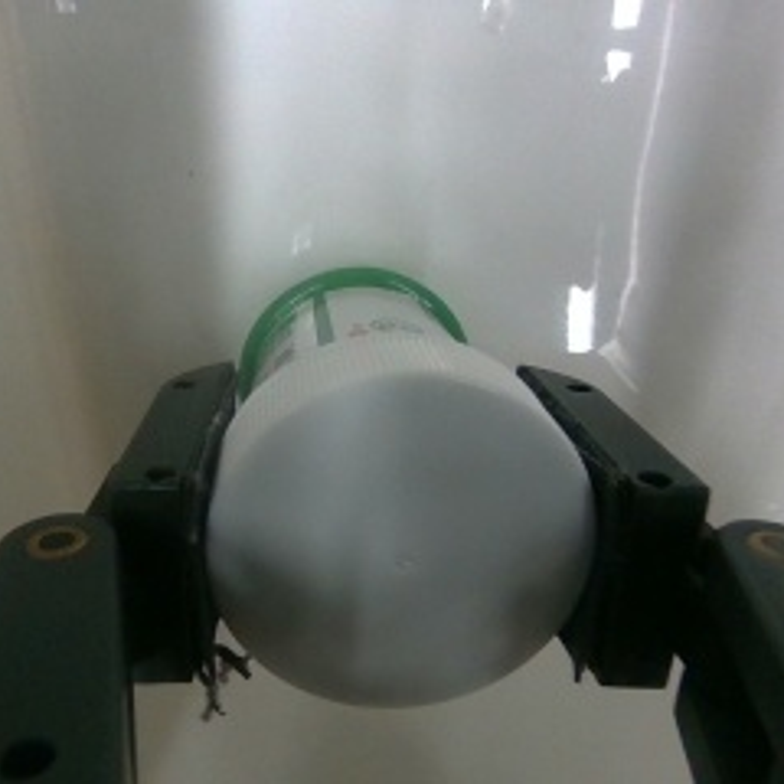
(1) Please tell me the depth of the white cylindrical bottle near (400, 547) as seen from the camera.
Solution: Approximately 7.4 centimeters.
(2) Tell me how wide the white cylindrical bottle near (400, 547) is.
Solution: Approximately 4.1 centimeters.
